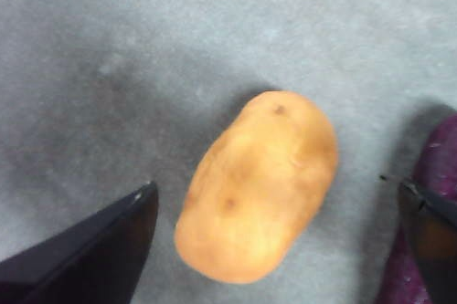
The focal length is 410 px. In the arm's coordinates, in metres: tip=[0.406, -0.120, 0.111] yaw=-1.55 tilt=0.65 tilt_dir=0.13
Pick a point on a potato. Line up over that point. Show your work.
Potato: pixel (259, 187)
Going straight down, the gripper lands at: (288, 204)
Error right in the image: about -0.012 m
Error up in the image: about 0.006 m
Image right, in the arm's axes = (cos(yaw), sin(yaw)) = (cos(-1.55), sin(-1.55)) = (0.021, -1.000)
Image up, in the arm's axes = (-sin(yaw), cos(yaw)) = (1.000, 0.021)
Move = error right * image right + error up * image up = -0.012 * (0.021, -1.000) + 0.006 * (1.000, 0.021) = (0.006, 0.012) m
New position = tip + move = (0.406, -0.120) + (0.006, 0.012) = (0.412, -0.108) m
Distance to move = sqrt(0.006^2 + 0.012^2) = 0.013 m
Lined up to begin with (within 0.02 m)? 0.013 < 0.02, so yes
